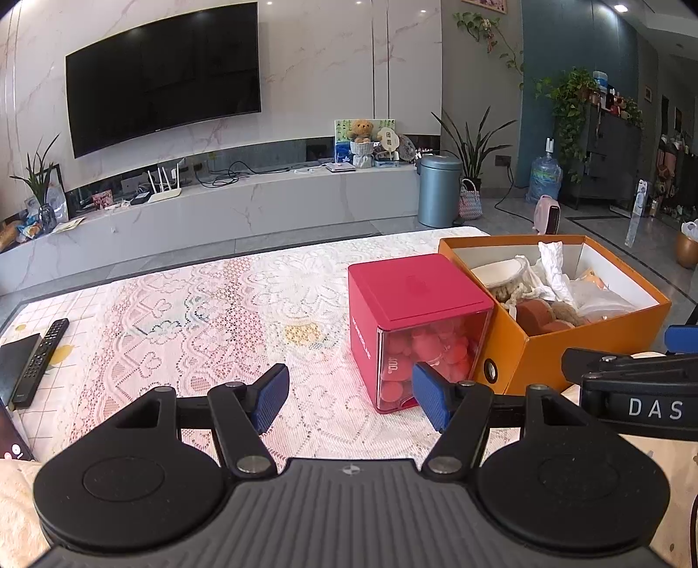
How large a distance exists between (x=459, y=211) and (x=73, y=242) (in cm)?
229.9

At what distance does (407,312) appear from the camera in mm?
277

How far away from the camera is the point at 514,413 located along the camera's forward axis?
8.8 centimetres

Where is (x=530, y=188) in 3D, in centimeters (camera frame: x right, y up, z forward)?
(143.9, 83.2, 225.5)

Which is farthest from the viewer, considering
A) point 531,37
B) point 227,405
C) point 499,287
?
point 531,37

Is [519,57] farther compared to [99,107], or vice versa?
[519,57]

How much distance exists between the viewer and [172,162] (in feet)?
5.178

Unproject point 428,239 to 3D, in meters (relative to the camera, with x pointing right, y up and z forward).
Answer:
(0.161, 0.111, 0.672)

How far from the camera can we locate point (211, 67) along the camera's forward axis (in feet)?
4.274

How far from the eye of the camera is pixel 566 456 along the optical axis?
0.054 meters

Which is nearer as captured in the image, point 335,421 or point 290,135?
point 335,421

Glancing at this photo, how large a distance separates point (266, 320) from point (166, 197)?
4.745 feet

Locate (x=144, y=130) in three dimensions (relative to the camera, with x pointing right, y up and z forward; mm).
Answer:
(-1131, 880, 1362)

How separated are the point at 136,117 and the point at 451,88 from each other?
194.8 cm

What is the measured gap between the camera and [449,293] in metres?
0.299

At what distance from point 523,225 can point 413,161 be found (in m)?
0.814

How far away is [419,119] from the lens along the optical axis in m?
1.868

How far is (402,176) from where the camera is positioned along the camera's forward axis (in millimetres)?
1782

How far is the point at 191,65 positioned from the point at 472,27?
181.3 centimetres

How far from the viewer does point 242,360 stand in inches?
15.25

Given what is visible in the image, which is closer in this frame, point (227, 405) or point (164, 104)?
point (227, 405)

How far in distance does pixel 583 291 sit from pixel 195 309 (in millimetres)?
566

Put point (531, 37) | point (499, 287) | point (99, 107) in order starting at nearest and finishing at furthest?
point (499, 287)
point (99, 107)
point (531, 37)
